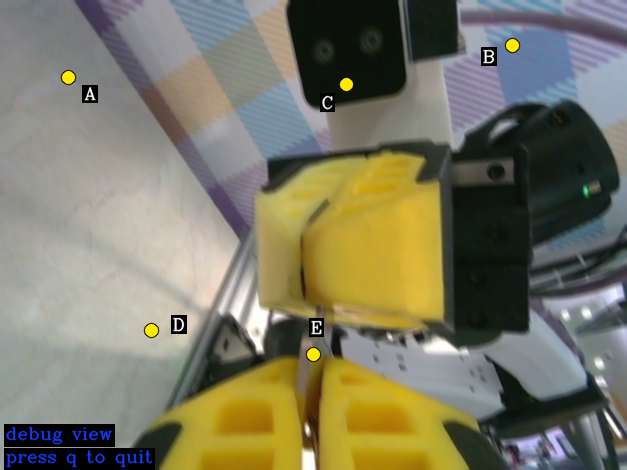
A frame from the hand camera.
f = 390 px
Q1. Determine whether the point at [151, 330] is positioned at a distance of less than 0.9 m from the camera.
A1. yes

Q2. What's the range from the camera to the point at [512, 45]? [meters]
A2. 0.502 m

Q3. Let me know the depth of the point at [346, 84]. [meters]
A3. 0.145 m

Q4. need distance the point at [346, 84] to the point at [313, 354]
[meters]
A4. 0.105 m

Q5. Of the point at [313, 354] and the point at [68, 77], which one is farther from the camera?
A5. the point at [68, 77]

